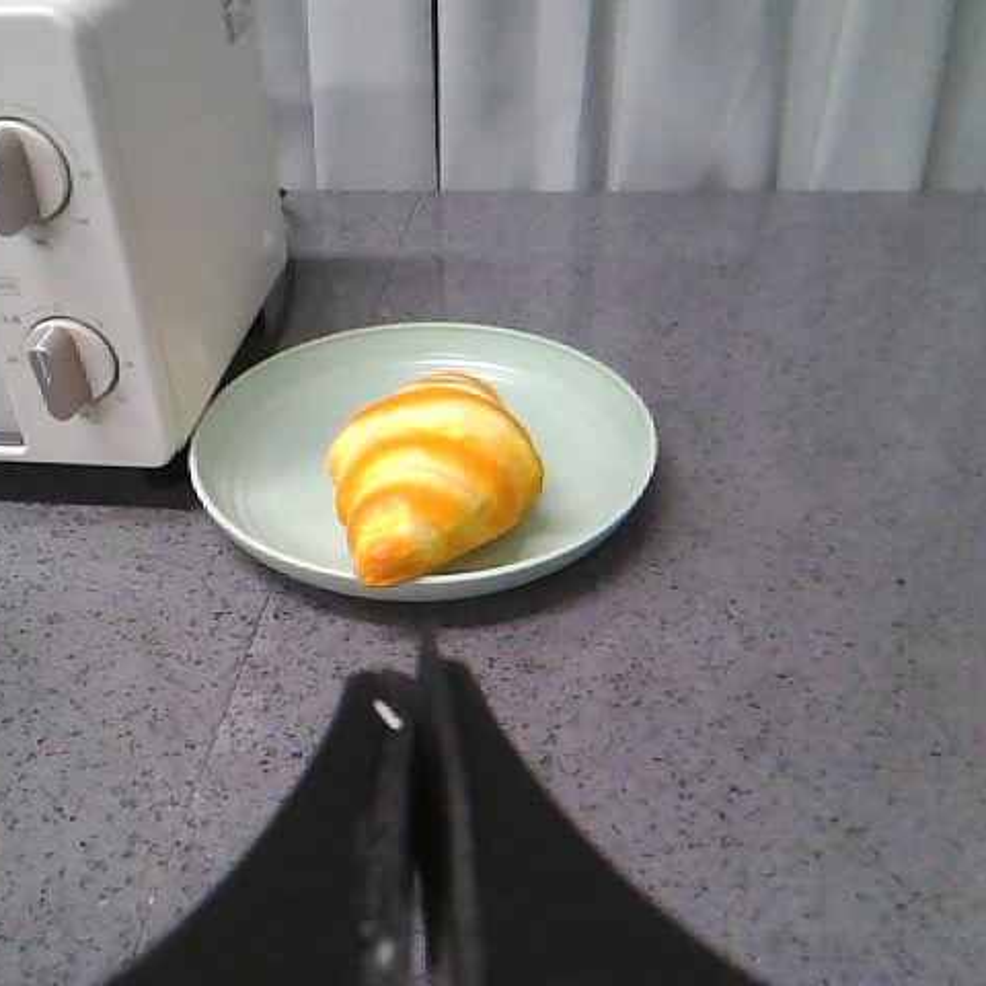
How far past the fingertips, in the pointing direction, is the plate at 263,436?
~33.7 cm.
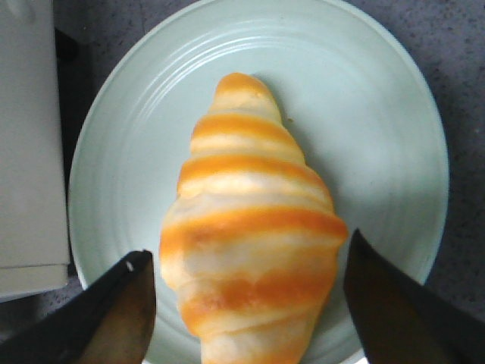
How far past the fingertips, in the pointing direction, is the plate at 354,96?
~8.8 cm.
